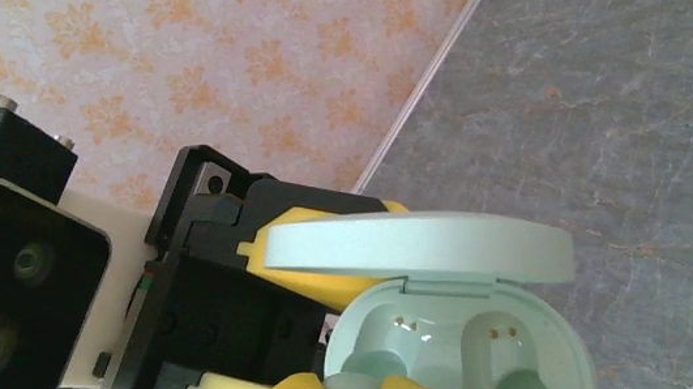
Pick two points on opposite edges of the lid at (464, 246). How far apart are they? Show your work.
Real size ≈ 5.4 cm
Opposite edges: (270, 239), (572, 251)
Size in pixels = sqrt((572 - 270)^2 + (251 - 239)^2) = 302 px
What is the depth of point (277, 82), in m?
0.628
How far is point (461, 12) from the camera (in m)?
0.702
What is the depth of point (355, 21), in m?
0.639
